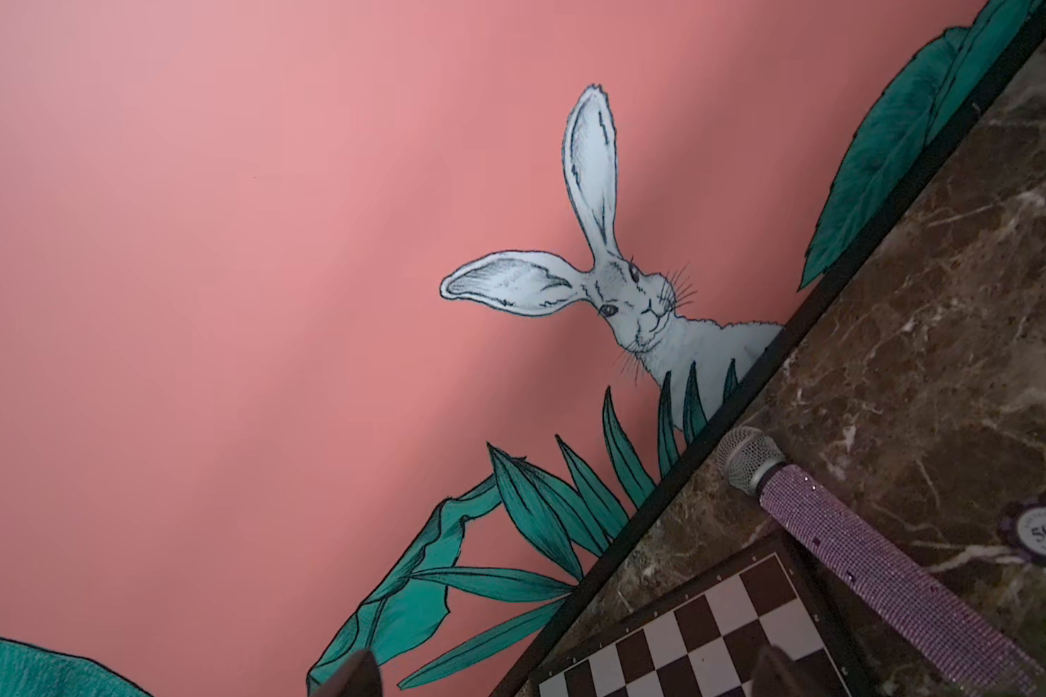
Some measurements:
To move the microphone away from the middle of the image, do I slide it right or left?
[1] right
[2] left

1

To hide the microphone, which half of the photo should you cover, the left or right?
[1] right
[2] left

1

